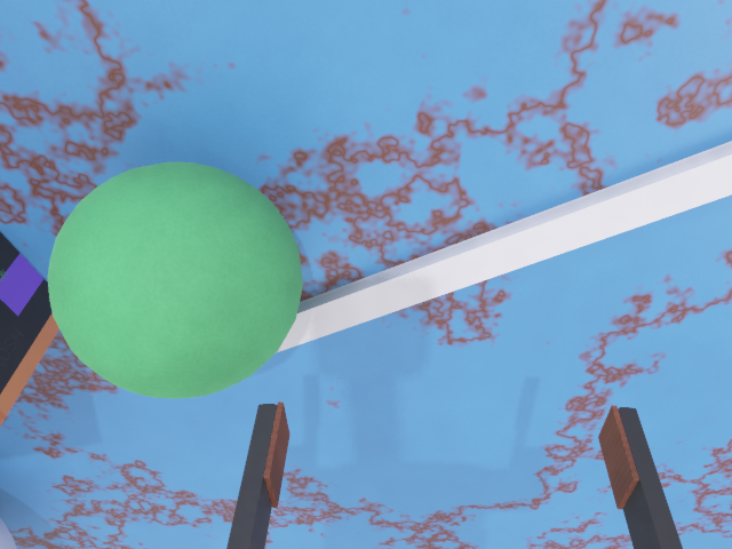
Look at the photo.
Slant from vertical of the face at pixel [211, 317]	53°
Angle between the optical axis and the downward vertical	42°
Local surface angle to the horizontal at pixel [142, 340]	21°
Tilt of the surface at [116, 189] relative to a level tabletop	90°
